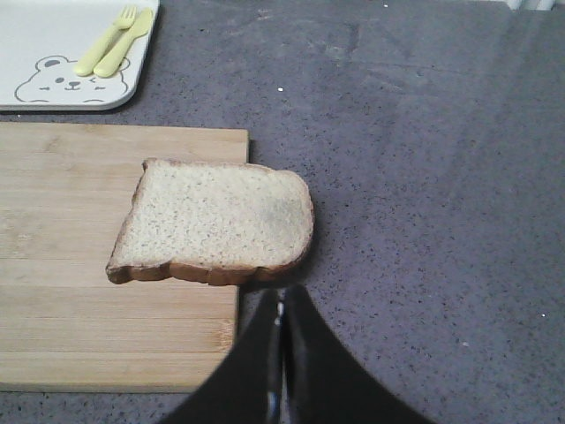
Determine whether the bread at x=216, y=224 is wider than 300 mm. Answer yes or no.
no
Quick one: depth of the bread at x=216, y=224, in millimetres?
313
